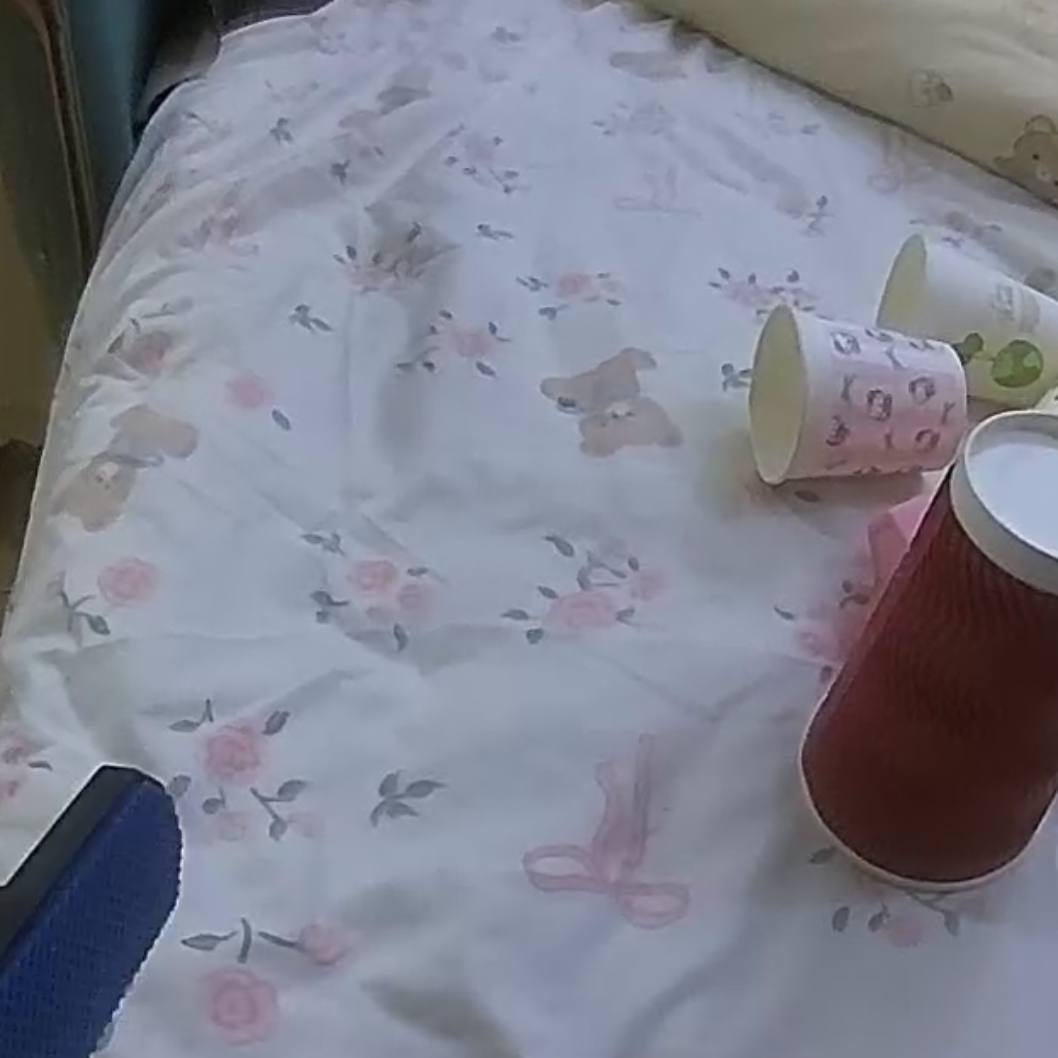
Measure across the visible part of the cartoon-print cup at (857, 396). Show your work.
Physical span ≈ 5.6 cm
Opposite edges: (851, 326), (864, 475)
Apparent span = √((864 − 851)² + (475 − 326)²) = 150 px
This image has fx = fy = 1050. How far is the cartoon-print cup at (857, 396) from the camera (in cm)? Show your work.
Depth = focal length × physical span ÷ apparent span = 1050 × 5.6 ÷ 150 = 39.2 cm
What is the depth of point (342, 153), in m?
0.55
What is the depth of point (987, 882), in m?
0.29
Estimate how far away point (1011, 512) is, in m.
0.23
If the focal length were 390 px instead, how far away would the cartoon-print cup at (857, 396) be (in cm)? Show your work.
Depth = focal length × physical span ÷ apparent span = 390 × 5.6 ÷ 150 = 14.6 cm
